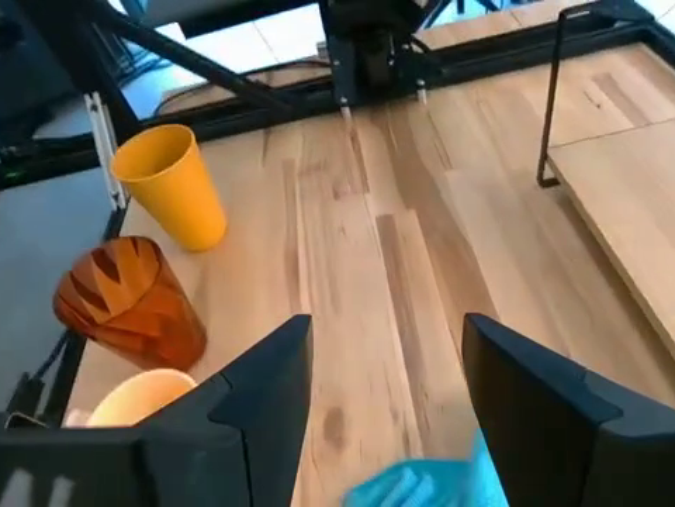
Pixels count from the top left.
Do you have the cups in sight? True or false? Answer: True
